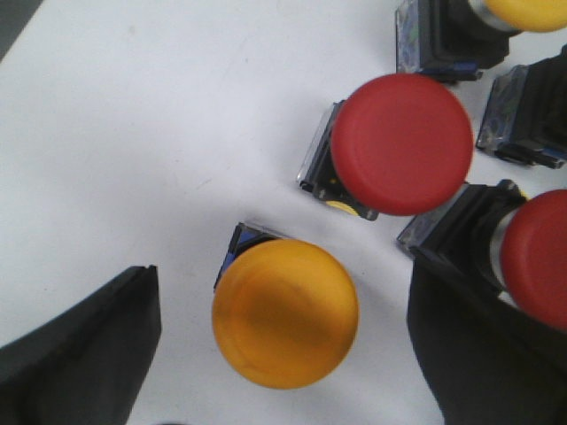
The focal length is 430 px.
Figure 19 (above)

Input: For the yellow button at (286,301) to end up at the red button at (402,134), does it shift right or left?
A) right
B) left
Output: A) right
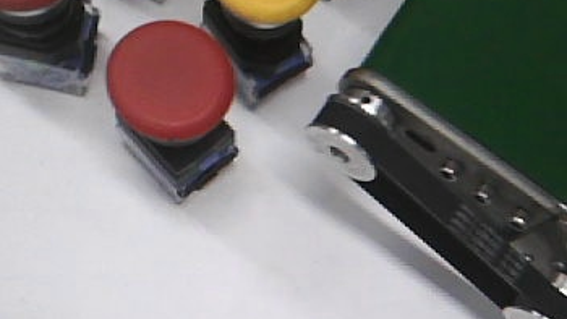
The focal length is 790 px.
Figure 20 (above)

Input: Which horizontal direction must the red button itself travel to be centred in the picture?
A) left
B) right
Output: B) right
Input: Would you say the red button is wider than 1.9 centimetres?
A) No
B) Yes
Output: B) Yes
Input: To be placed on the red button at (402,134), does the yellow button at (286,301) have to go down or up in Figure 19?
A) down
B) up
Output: B) up
